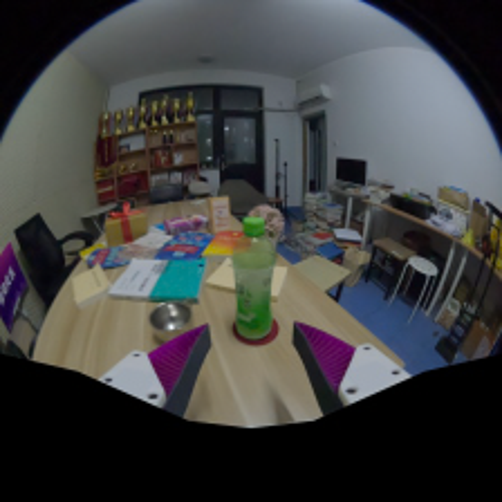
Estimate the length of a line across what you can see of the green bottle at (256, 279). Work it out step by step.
Actual size ≈ 4.5 cm
Endpoints: (236, 279), (270, 279)
Apparent size = 270 − 236 = 34 px
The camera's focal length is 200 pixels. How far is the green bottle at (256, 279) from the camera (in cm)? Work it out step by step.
Distance = focal length × actual size ÷ apparent size = 200 × 4.5 ÷ 34 = 26.5 cm
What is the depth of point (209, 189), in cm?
289.8
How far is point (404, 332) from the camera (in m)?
1.18
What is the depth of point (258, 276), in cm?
25.3
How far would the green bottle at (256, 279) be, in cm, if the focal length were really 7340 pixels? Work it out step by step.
Distance = focal length × actual size ÷ apparent size = 7340 × 4.5 ÷ 34 = 971.5 cm
